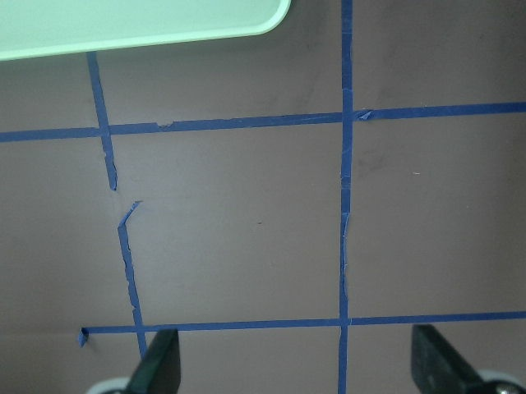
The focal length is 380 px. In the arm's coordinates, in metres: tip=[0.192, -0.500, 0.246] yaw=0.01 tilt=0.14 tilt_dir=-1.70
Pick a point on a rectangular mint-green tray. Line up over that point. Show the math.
Rectangular mint-green tray: pixel (37, 28)
Spot straight below the gripper: (282, 195)
Offset right in the picture ≈ -0.225 m
Offset up in the picture ≈ 0.169 m
Picture right, in the arm's axes = (cos(yaw), sin(yaw)) = (cos(0.01), sin(0.01)) = (1.000, 0.010)
Picture up, in the arm's axes = (-sin(yaw), cos(yaw)) = (-0.010, 1.000)
Move = offset right * picture right + offset up * picture up = -0.225 * (1.000, 0.010) + 0.169 * (-0.010, 1.000) = (-0.227, 0.167) m
Target = tip + move = (0.192, -0.500) + (-0.227, 0.167) = (-0.035, -0.333) m
Distance to move = sqrt((-0.227)^2 + 0.167^2) = 0.282 m
Lined up before the move (within 0.02 m)? 0.282 >= 0.02, so no
